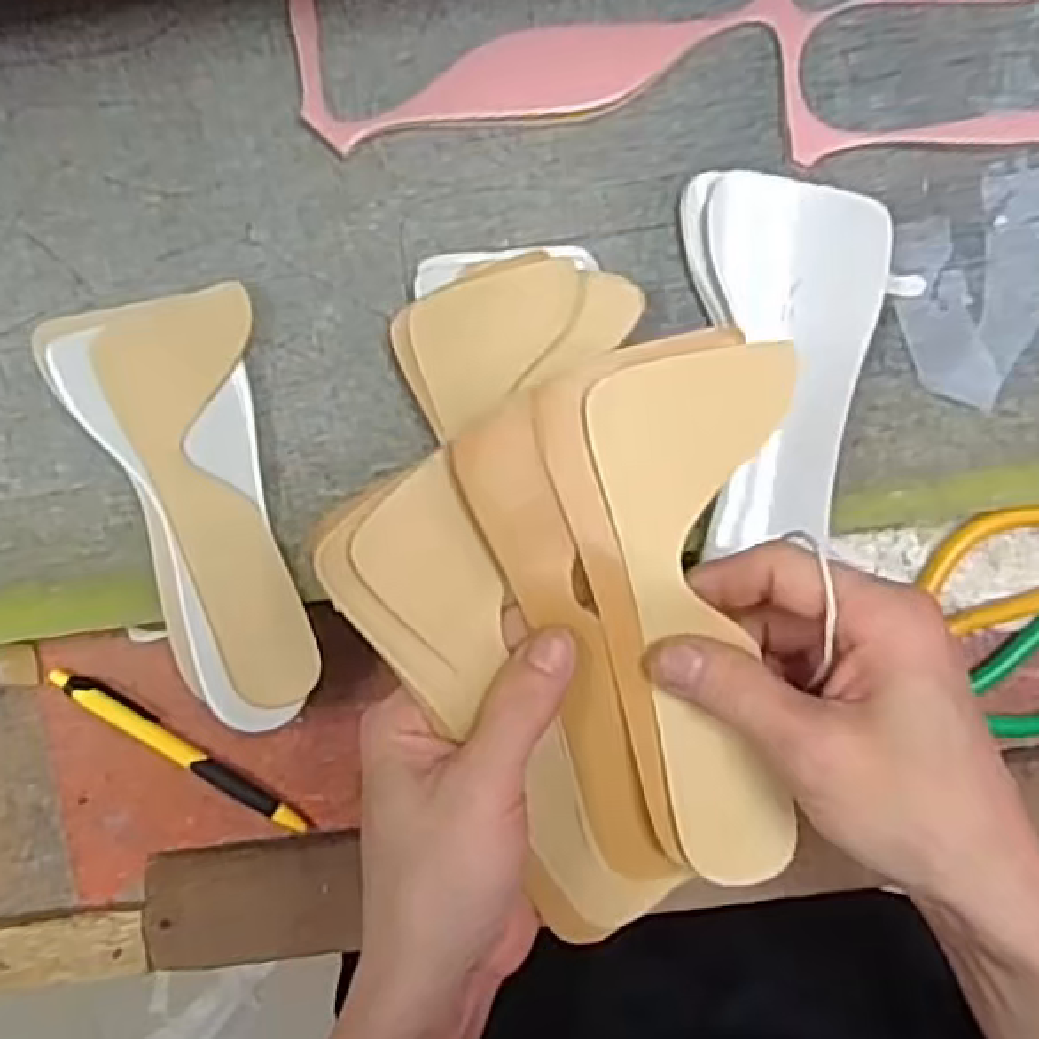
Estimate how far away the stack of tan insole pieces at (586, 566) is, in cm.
36.3
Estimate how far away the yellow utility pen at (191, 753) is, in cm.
50.1
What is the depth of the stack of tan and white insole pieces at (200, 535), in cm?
46.1
